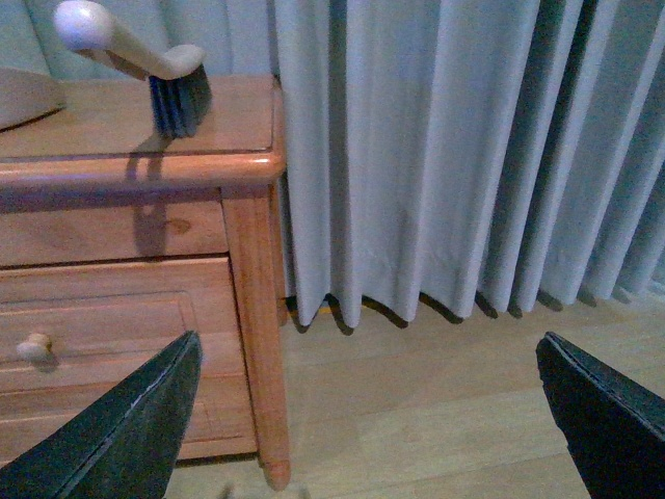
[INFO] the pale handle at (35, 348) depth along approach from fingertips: 8 in.
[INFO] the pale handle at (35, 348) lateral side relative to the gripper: Left.
